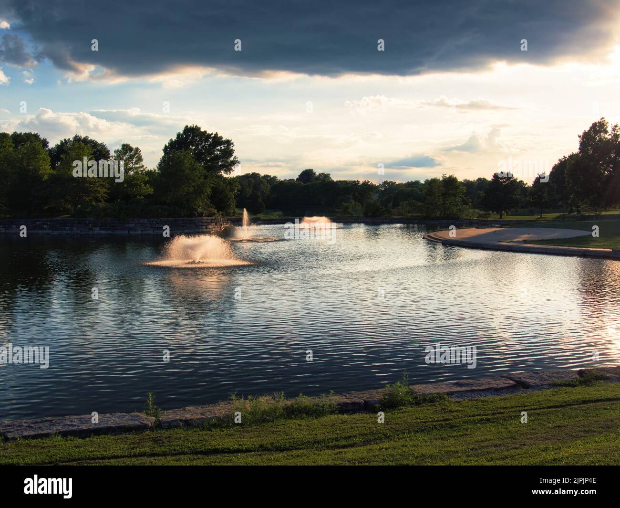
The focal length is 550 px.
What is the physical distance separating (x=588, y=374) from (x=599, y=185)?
66577 millimetres

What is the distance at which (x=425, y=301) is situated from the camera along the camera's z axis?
915 inches

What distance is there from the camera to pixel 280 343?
16.4 meters

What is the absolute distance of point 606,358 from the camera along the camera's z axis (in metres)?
14.7

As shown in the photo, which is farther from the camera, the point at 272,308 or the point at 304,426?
the point at 272,308

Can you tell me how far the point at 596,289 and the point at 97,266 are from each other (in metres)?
29.8

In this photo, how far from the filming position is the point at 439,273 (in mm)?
32250

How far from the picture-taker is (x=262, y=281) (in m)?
29.1

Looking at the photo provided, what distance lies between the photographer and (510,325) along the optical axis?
18641 mm

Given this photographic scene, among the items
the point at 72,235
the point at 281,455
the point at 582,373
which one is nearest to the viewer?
the point at 281,455

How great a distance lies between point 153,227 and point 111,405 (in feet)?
222

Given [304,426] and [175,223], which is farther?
[175,223]

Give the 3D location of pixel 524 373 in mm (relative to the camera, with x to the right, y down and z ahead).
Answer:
(4829, 2685, 12438)

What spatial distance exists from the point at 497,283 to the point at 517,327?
10.1 meters

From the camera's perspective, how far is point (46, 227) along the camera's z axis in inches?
2992

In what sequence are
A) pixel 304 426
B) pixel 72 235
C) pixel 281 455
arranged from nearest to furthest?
pixel 281 455 → pixel 304 426 → pixel 72 235

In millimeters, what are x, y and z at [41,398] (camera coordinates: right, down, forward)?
(-5821, 3135, 11984)

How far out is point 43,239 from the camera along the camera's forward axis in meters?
63.9

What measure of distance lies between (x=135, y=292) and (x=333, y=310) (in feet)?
33.3

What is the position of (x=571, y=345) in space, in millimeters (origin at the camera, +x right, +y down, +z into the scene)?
(7571, 2657, 16016)

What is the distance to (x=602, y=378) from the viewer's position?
1174 cm
